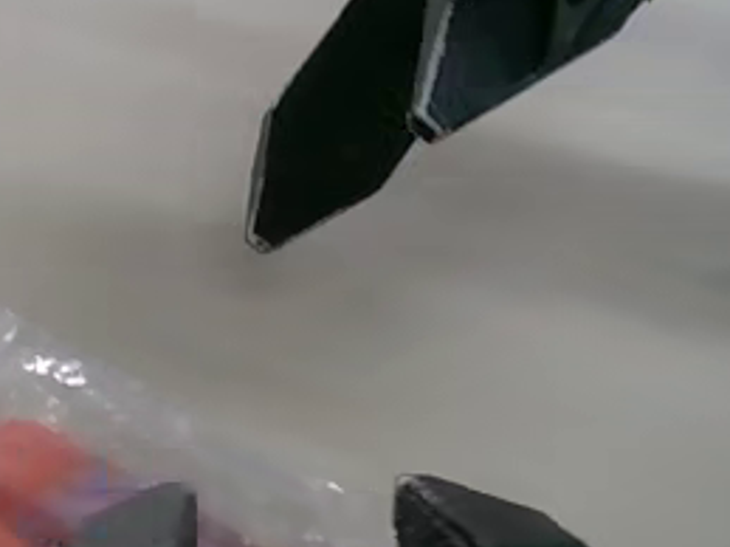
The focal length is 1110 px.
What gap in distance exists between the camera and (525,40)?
7.24 inches

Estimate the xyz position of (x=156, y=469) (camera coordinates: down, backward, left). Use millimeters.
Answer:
(34, -192, 37)

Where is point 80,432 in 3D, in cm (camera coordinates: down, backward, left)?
(2.8, -19.4, 5.1)

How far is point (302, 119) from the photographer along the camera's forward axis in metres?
0.23

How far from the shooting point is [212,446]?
19.9cm

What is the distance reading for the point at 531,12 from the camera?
0.601ft

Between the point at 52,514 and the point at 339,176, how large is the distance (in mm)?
97

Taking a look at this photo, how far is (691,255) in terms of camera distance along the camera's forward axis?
0.987ft

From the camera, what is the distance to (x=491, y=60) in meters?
0.18

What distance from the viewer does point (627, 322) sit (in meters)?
0.27

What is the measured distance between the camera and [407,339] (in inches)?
9.44

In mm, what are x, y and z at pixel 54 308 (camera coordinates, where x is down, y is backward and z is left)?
(7, -221, 63)

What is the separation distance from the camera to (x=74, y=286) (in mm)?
228
